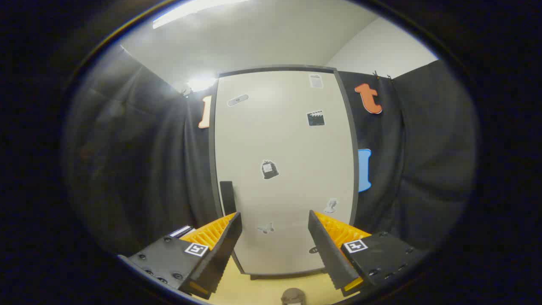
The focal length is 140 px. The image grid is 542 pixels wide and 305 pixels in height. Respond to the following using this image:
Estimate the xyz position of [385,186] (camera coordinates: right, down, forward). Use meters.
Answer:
(0.745, 0.242, 0.663)

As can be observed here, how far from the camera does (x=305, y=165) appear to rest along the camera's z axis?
0.282 meters

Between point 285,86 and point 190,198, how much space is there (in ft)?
3.100

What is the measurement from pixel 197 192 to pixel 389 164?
128.1cm

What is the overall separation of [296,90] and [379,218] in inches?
41.78

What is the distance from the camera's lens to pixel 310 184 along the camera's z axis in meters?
0.279

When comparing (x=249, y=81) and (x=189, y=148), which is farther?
(x=189, y=148)

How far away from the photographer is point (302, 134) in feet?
0.941

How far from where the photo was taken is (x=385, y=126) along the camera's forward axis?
2.215 feet

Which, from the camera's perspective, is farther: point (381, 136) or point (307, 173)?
point (381, 136)

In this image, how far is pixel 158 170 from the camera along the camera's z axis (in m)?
0.635

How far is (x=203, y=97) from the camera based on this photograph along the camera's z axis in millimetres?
902

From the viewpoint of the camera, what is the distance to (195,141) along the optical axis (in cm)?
85.9

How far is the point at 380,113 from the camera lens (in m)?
0.683

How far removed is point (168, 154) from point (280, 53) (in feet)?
5.856

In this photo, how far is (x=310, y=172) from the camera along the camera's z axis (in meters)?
0.280

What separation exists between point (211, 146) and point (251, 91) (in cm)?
17.0

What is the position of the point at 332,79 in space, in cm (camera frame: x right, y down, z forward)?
(15.9, -22.3, 29.5)

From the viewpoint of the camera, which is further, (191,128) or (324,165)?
(191,128)

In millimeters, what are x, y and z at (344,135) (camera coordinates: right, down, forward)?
(166, -47, 284)

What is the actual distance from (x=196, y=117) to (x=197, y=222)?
86.3 centimetres
